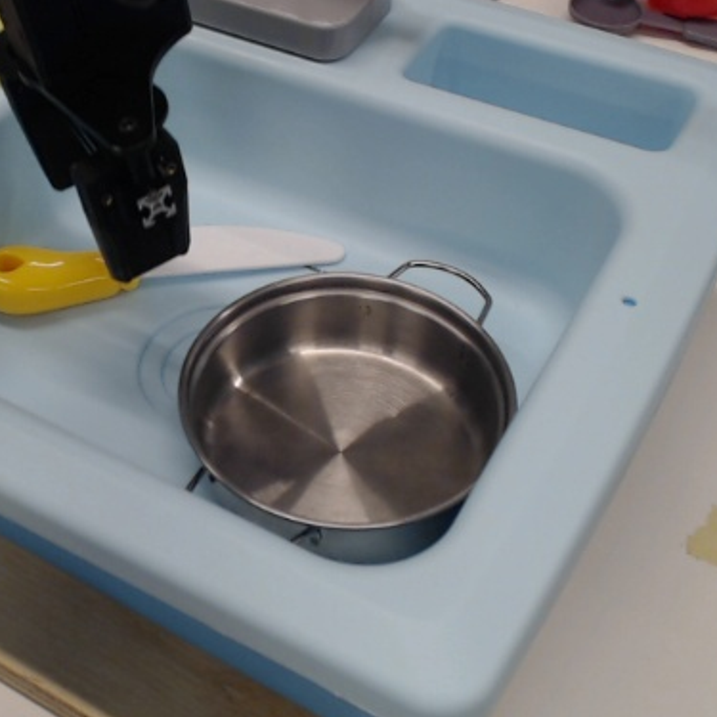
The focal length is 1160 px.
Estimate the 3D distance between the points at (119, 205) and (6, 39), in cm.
7.7
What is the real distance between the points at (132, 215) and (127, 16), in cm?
5.4
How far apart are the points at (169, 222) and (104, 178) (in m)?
0.04
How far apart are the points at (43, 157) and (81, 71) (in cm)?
7.0
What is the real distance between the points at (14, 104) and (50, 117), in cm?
1.3
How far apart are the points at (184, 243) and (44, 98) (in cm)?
6.7
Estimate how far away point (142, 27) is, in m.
0.32
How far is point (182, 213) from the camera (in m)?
0.34
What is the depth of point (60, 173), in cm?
39.0
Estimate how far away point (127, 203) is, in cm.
32.0
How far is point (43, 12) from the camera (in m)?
0.30
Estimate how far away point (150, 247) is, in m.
0.35
